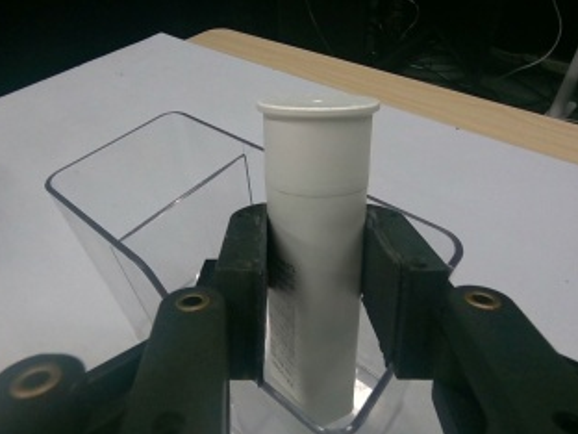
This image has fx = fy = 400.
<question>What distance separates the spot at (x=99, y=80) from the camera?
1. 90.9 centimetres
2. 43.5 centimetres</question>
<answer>2.</answer>
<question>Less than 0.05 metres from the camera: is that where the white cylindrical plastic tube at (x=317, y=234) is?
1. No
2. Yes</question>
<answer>1.</answer>
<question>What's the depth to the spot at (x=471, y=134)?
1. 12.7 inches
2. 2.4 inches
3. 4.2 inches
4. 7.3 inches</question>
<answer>1.</answer>
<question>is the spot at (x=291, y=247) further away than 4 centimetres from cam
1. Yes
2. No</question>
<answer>1.</answer>
